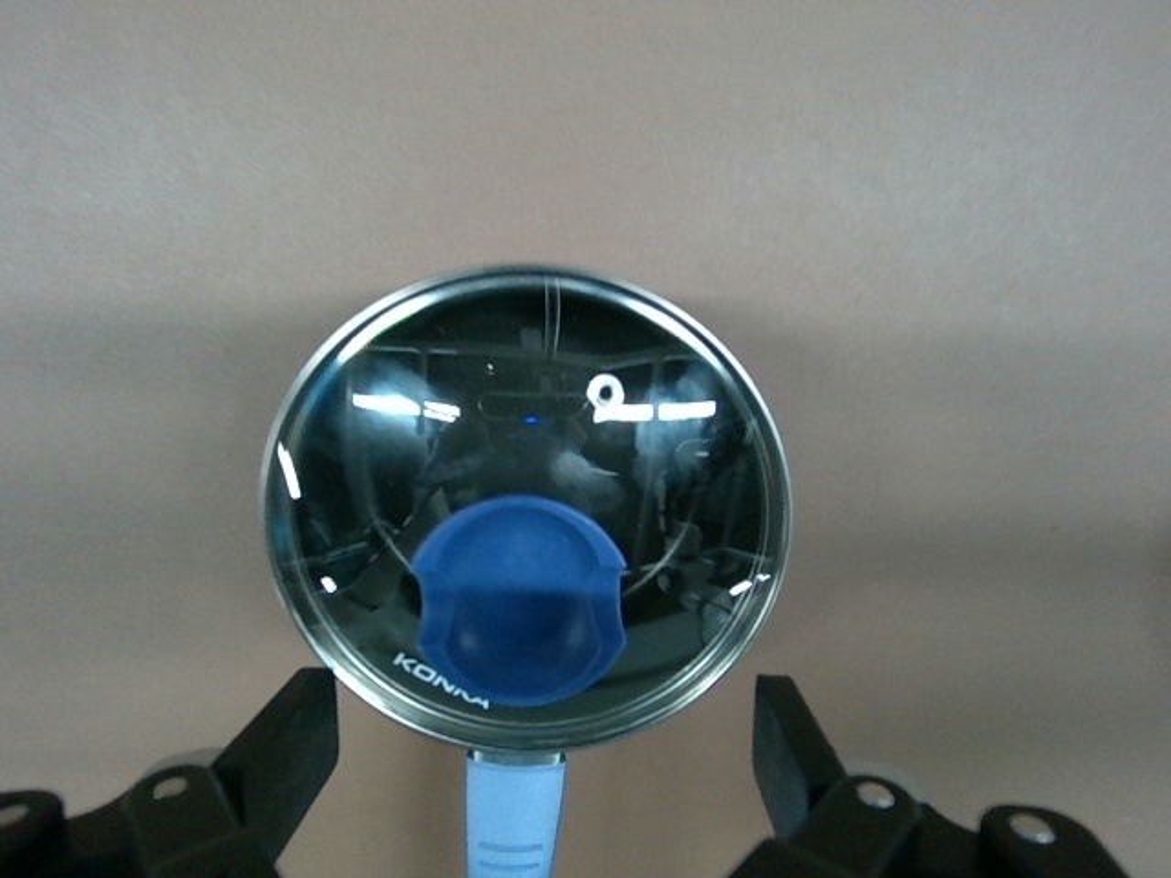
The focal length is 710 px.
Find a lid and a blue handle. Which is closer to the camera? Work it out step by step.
Lid: pixel (615, 553), depth ≈ 18.2 cm
Blue handle: pixel (515, 800), depth ≈ 26.4 cm
Comparison: 18.2 < 26.4
Answer: lid
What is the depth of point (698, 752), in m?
0.357
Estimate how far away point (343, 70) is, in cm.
27.5
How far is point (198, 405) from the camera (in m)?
0.303
